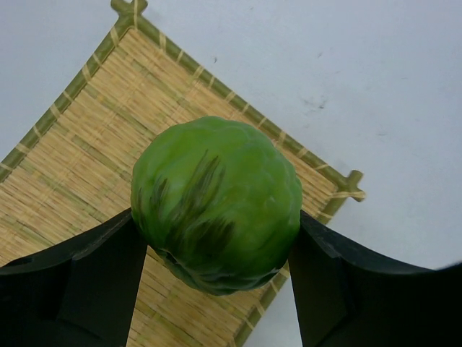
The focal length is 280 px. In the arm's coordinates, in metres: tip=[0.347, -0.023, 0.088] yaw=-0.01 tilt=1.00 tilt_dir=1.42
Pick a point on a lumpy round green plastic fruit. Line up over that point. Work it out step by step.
Lumpy round green plastic fruit: at (216, 210)
Where the gripper would land: (217, 210)
Offset right in the picture ≈ -0.010 m
Offset up in the picture ≈ 0.001 m
Picture right, in the arm's axes = (cos(yaw), sin(yaw)) = (cos(-0.01), sin(-0.01)) = (1.000, -0.010)
Picture up, in the arm's axes = (-sin(yaw), cos(yaw)) = (0.010, 1.000)
Move = offset right * picture right + offset up * picture up = -0.010 * (1.000, -0.010) + 0.001 * (0.010, 1.000) = (-0.010, 0.001) m
Target = tip + move = (0.347, -0.023) + (-0.010, 0.001) = (0.337, -0.022) m
Distance to move = sqrt((-0.010)^2 + 0.001^2) = 0.010 m
Already lined up (within 0.02 m)? 0.010 < 0.02, so yes
